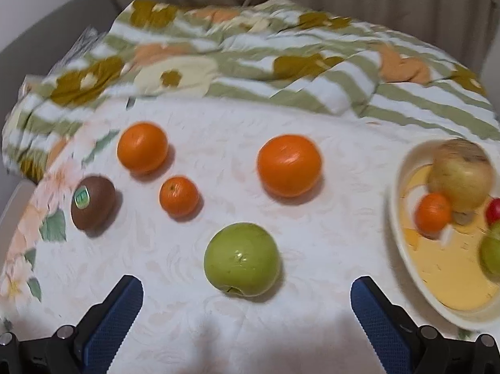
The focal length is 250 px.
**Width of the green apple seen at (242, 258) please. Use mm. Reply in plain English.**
The estimated width of the green apple seen at (242, 258) is 54 mm.

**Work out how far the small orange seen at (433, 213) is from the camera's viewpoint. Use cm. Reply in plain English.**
The depth of the small orange seen at (433, 213) is 16.5 cm.

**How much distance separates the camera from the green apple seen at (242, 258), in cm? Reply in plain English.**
Seen from the camera, the green apple seen at (242, 258) lies at a depth of 15.8 cm.

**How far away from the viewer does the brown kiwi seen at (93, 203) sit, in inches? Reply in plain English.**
From where the picture was taken, the brown kiwi seen at (93, 203) is about 8.5 in away.

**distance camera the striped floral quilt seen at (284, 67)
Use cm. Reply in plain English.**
The camera is separated from the striped floral quilt seen at (284, 67) by 58.7 cm.

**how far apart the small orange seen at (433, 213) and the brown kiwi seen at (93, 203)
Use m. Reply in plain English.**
Going straight from the small orange seen at (433, 213) to the brown kiwi seen at (93, 203) covers 0.315 m.

